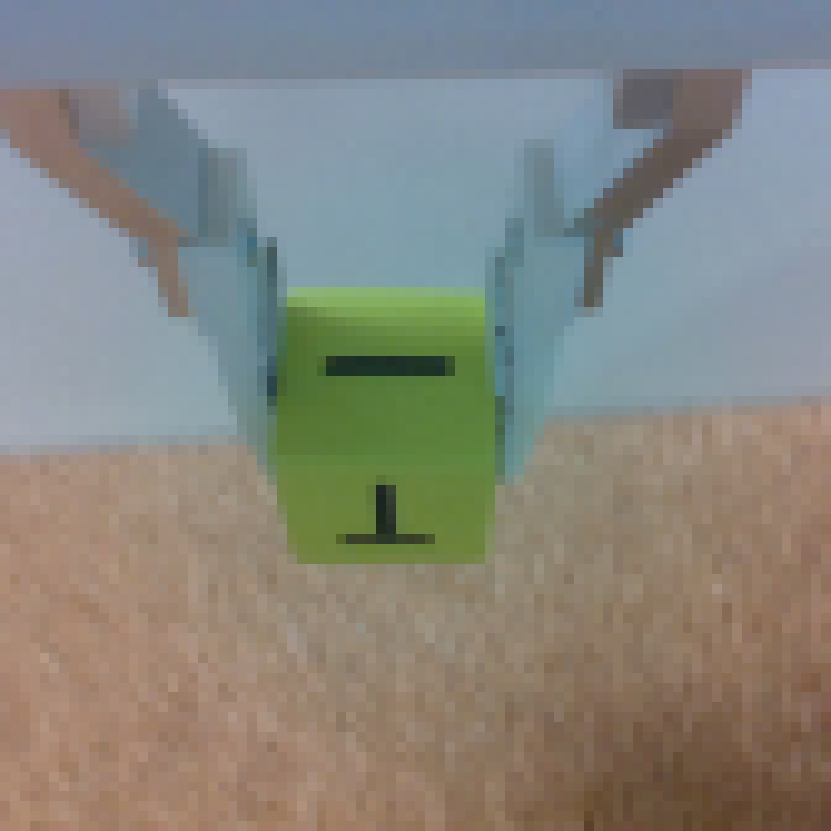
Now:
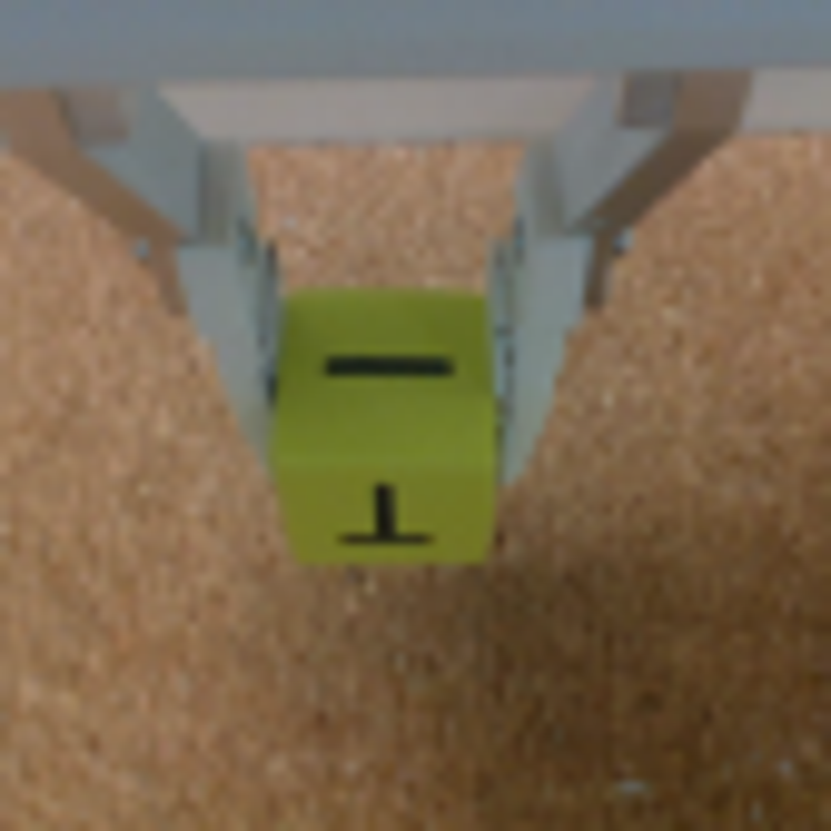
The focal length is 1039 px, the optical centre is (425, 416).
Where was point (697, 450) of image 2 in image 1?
[758, 714]
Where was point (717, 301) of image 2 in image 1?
[757, 565]
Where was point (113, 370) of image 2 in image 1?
[212, 658]
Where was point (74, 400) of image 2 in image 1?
[177, 690]
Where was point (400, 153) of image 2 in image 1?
hidden
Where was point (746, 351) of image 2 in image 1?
[791, 613]
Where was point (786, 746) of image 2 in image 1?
out of view
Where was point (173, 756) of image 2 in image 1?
out of view
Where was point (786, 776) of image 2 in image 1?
out of view
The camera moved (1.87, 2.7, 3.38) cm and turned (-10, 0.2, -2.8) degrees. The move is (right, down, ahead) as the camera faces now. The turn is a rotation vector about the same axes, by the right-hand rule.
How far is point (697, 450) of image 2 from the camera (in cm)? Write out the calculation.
Same point in image 1: (758, 714)
Lens distortion: small
Corrected for the turn = (758, 714) rotated by (10, -0.2, 2.8) degrees = (732, 540)
Shift in y = 540 − 450 = 90 px
Pixels from centre = 540 − 416 = 124 px
Depth = (focal length × move down − pixels from centre × move ahead) ÷ shift = (1039 × 2.7 − 124 × 3.38) ÷ 90 = (2805.3 − 419.12) ÷ 90 = 2386.18 ÷ 90 = 26.5 cm
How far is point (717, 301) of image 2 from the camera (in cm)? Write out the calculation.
Same point in image 1: (757, 565)
Lens distortion: small
Corrected for the turn = (757, 565) rotated by (10, -0.2, 2.8) degrees = (746, 398)
Shift in y = 398 − 301 = 97 px
Pixels from centre = 398 − 416 = -18 px
Depth = (focal length × move down − pixels from centre × move ahead) ÷ shift = (1039 × 2.7 − (-18) × 3.38) ÷ 97 = (2805.3 − (-60.84)) ÷ 97 = 2866.14 ÷ 97 = 29.5 cm
